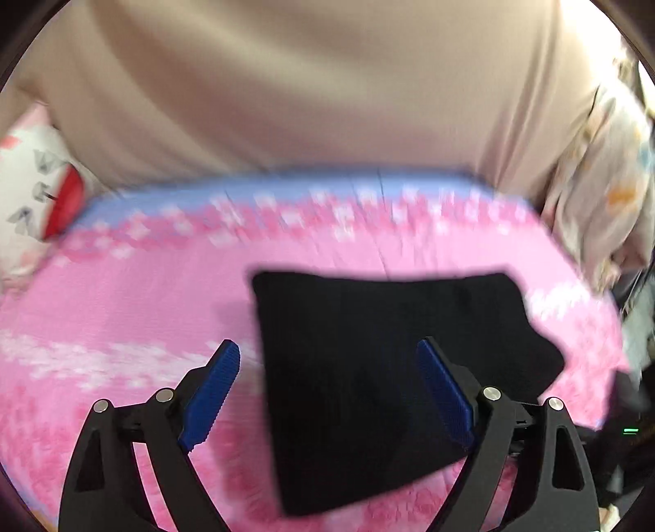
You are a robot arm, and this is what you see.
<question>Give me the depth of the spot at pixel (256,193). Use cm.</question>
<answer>45.3cm or so.</answer>
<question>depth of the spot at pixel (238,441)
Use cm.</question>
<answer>The camera is 17.7cm from the spot at pixel (238,441).</answer>
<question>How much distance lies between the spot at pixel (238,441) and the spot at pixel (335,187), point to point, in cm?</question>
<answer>I'd say 45.3cm.</answer>
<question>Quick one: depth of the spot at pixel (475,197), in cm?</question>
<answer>52.3cm or so.</answer>
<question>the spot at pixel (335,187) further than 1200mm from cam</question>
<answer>no</answer>
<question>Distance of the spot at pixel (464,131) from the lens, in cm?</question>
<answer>About 39.9cm from the camera.</answer>
